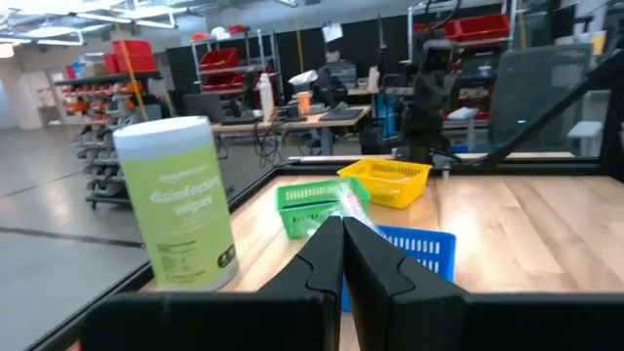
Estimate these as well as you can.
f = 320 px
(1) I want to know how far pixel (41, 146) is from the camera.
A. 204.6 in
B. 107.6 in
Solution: A.
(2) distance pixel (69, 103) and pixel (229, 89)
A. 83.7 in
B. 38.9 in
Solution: A.
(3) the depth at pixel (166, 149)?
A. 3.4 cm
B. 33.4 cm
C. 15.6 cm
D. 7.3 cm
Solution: B.
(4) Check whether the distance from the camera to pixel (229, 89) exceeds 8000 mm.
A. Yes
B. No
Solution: B.
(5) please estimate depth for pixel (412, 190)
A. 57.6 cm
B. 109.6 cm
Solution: A.
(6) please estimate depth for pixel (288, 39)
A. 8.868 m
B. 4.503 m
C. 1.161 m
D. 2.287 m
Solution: B.
